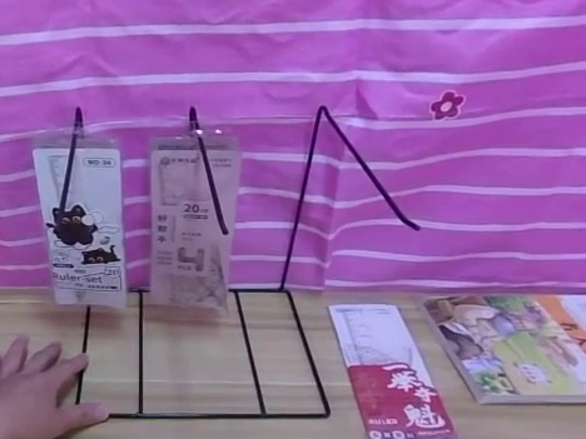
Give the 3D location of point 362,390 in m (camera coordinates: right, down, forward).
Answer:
(0.069, 0.198, 0.643)

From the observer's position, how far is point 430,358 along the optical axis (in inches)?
27.15

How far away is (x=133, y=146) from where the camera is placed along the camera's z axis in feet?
1.936

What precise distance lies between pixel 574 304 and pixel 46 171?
2.144 ft

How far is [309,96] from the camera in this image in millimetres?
608

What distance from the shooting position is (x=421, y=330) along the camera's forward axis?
729 millimetres

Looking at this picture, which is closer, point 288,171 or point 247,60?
point 247,60

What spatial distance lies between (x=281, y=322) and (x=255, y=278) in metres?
0.072

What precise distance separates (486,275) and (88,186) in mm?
533

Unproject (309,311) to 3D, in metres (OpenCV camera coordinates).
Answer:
(0.019, 0.126, 0.746)

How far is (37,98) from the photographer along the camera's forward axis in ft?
1.726

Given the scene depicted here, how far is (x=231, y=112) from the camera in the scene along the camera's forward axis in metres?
0.599

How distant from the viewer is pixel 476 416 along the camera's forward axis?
632 millimetres

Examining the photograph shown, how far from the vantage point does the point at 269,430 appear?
577mm

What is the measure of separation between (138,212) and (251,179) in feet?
0.449

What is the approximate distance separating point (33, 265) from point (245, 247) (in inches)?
10.23

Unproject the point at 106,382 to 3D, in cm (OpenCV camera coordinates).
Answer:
(-19.2, 19.1, 58.2)

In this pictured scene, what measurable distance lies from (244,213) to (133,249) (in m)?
0.137

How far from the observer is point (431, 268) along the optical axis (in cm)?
80.7
